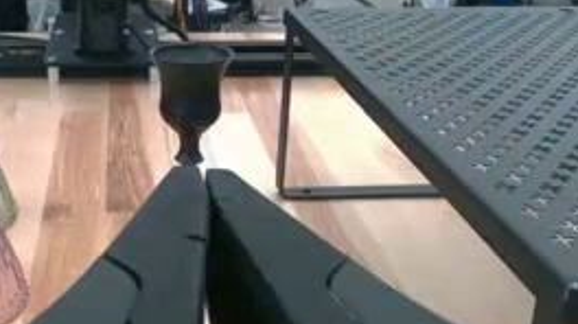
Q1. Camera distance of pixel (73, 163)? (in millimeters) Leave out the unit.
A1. 554

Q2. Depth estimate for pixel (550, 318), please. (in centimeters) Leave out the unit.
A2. 22.3

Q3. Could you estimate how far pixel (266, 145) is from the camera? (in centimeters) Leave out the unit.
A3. 61.6

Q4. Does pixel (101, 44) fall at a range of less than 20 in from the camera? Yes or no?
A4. no

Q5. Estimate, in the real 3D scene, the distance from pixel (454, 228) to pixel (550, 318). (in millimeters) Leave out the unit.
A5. 301

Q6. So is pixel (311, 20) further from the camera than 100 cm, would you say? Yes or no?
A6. no

